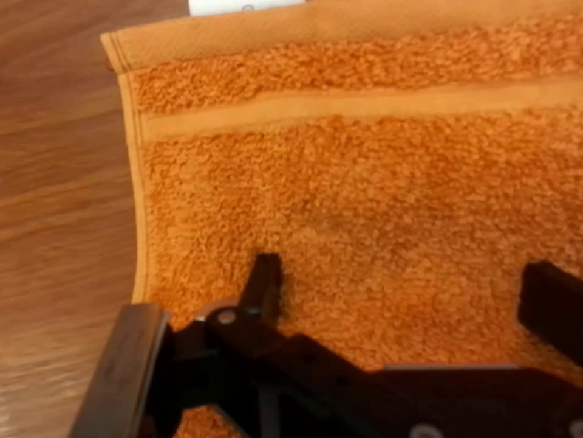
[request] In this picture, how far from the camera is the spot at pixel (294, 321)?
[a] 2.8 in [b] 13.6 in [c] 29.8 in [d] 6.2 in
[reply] [d] 6.2 in
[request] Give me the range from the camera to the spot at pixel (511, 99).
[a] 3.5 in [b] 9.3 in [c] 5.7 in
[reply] [c] 5.7 in
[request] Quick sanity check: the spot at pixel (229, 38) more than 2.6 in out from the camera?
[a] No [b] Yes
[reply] [b] Yes
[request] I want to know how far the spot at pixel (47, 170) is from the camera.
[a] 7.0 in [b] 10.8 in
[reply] [a] 7.0 in
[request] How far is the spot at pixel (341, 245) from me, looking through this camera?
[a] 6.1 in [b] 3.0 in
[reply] [a] 6.1 in
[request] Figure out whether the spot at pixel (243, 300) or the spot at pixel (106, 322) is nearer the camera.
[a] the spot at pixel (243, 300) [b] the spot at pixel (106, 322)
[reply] [a] the spot at pixel (243, 300)
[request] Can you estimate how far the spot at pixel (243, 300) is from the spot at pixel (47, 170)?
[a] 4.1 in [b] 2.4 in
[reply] [a] 4.1 in
